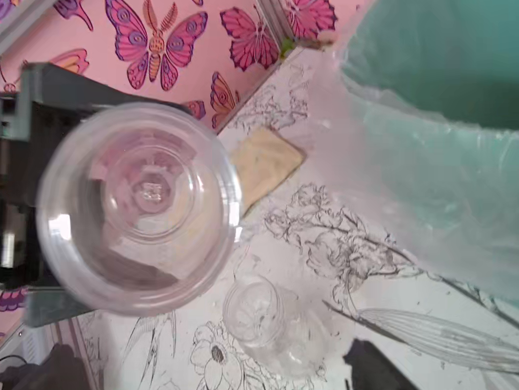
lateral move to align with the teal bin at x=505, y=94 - 309mm to the right
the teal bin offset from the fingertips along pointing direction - 294mm
